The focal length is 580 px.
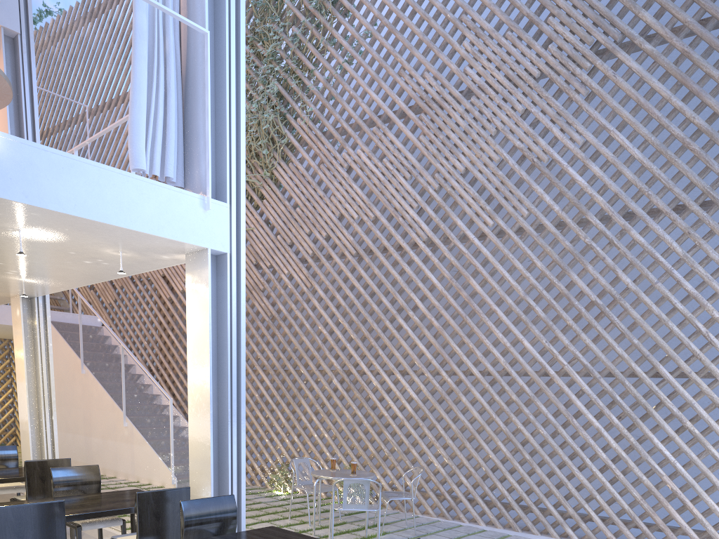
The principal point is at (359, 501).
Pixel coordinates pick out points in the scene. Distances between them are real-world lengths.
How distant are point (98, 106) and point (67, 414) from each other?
2.89m

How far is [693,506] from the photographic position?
2821 millimetres

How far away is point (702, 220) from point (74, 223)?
264 cm

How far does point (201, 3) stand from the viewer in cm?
189

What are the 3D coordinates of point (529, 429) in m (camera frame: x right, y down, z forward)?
(1.31, -0.56, 4.47)

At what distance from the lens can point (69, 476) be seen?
7.68ft

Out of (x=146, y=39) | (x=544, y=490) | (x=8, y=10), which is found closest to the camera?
(x=146, y=39)

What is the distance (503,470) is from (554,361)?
2.18 ft

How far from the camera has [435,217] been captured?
341cm

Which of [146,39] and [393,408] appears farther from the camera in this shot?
[393,408]

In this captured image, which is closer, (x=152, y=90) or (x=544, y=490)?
(x=152, y=90)

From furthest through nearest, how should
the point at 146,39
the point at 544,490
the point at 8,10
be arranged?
1. the point at 544,490
2. the point at 8,10
3. the point at 146,39

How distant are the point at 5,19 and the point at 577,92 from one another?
9.76 ft

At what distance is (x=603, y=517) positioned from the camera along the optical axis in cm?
320

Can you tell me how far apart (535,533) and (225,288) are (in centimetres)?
214

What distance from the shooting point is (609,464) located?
3015mm

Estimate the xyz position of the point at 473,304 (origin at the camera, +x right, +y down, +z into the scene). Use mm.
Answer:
(660, -1142, 3341)

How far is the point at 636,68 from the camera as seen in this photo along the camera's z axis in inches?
107

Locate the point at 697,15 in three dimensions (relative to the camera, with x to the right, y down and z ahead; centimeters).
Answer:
(153, -220, 261)

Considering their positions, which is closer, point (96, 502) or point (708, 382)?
point (96, 502)

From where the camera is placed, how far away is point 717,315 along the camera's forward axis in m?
2.66

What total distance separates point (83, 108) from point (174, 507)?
541 cm

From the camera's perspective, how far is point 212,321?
2145 mm
